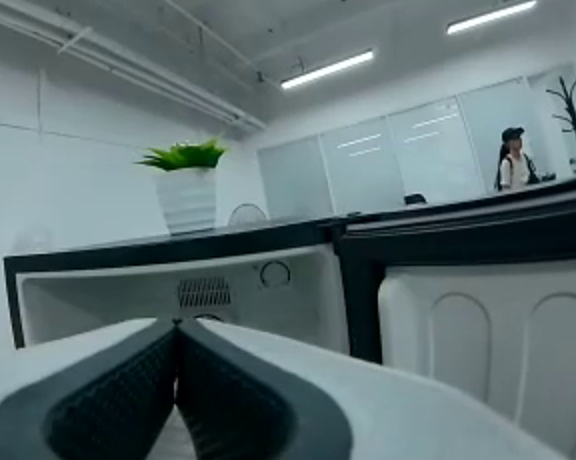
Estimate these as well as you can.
what depth is point (129, 173) at
=> 2.64 m
If I'm looking through this camera, how far away is point (47, 145)?
=> 1.79 m
Which is closer to the camera if you compare point (423, 329) and point (325, 255)?
=> point (423, 329)
Does point (357, 179) fall at a range of less than 9 m from the camera? True or false?
=> true
What's the camera's distance to point (17, 75)?
=> 1.50 m
